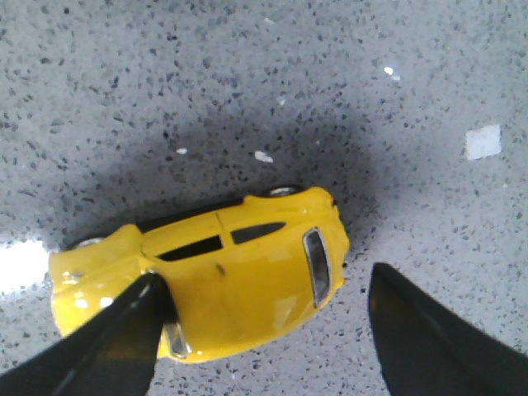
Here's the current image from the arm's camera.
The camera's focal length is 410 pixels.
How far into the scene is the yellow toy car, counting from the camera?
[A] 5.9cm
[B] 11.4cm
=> B
